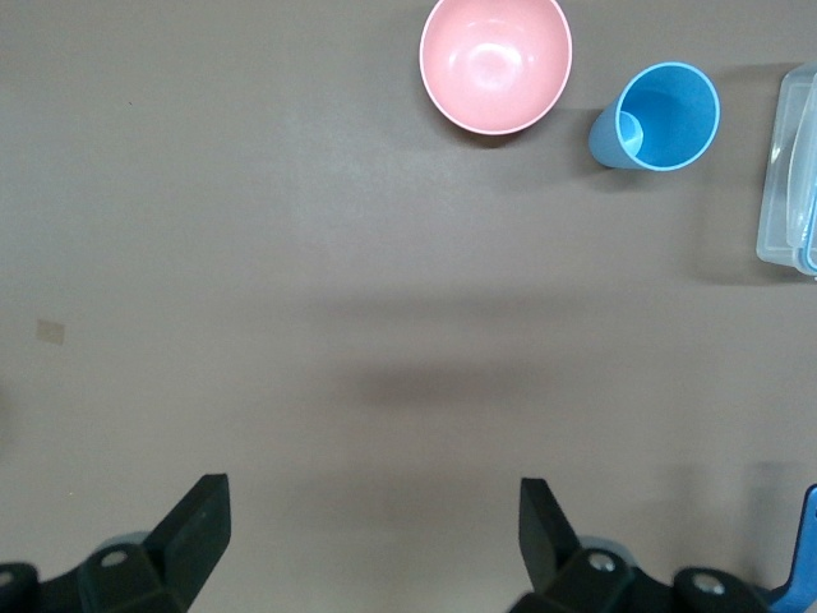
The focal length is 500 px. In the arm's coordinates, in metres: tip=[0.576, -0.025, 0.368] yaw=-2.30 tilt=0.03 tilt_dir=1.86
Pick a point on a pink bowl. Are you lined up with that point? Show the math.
Pink bowl: at (494, 56)
Where the gripper would land: (404, 314)
Offset right in the image ≈ 0.090 m
Offset up in the image ≈ 0.252 m
Image right, in the arm's axes = (cos(yaw), sin(yaw)) = (cos(-2.30), sin(-2.30)) = (-0.666, -0.746)
Image up, in the arm's axes = (-sin(yaw), cos(yaw)) = (0.746, -0.666)
Move = offset right × image right + offset up × image up = 0.090 × (-0.666, -0.746) + 0.252 × (0.746, -0.666) = (0.128, -0.235) m
Target = tip + move = (0.576, -0.025) + (0.128, -0.235) = (0.704, -0.260) m
Length of the move = √(0.128² + (-0.235)²) = 0.268 m
Lined up (within 0.02 m)? 0.268 ≥ 0.02, so no
